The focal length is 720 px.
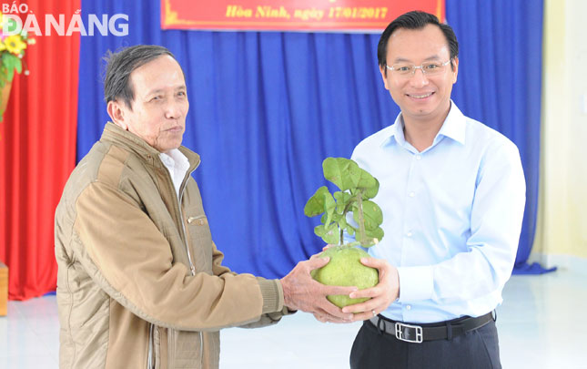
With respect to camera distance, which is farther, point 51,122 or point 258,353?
point 51,122

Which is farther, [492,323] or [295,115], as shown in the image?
[295,115]

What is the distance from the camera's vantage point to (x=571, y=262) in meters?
6.09

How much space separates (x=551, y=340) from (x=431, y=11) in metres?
2.92

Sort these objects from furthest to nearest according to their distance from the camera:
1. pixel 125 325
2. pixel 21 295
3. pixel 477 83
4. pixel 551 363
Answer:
pixel 477 83, pixel 21 295, pixel 551 363, pixel 125 325

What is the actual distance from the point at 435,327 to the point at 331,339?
8.10 ft

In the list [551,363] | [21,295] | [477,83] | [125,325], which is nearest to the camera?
[125,325]

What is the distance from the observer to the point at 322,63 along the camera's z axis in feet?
18.6

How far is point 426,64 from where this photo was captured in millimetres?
1660

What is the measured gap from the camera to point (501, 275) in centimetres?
157

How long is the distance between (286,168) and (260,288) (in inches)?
164

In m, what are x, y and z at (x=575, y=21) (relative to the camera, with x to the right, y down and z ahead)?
(2.39, -1.38, 6.08)

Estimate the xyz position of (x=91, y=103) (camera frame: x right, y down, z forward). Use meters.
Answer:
(-1.47, -0.59, 5.22)

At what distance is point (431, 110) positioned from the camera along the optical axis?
65.8 inches

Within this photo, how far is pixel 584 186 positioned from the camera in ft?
19.8

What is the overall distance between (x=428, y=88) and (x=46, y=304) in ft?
12.7

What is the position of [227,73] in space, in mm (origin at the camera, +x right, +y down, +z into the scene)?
(-513, -858, 5543)

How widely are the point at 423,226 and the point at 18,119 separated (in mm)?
4073

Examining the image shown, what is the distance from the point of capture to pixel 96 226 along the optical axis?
1424 millimetres

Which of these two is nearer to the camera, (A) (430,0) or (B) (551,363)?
(B) (551,363)

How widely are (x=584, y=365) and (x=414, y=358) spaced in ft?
7.38

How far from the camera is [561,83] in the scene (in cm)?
620

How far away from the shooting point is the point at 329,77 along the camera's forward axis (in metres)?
5.74
